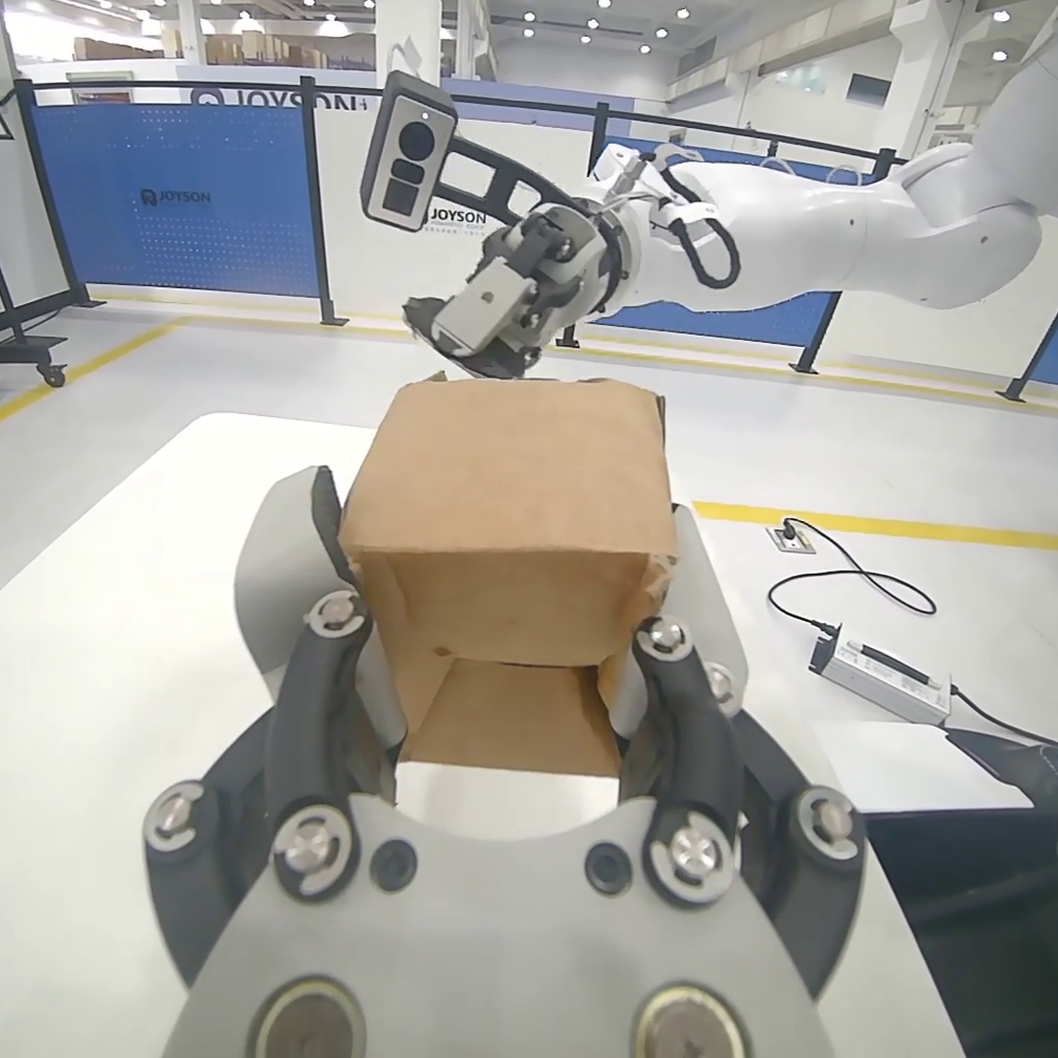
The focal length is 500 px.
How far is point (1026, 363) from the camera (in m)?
2.971
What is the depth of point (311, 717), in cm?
7.5
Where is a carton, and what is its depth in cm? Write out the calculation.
Position in the image: (508, 533)
Opposite edges: (356, 576), (668, 578)
Size in the image = sqrt((668 - 356)^2 + (578 - 576)^2) = 312 px
True size ≈ 6.0 cm
Distance from the camera = focal length * true size / size in the image = 500 * 6.0 / 312 = 9.6 cm
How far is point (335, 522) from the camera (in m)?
0.103
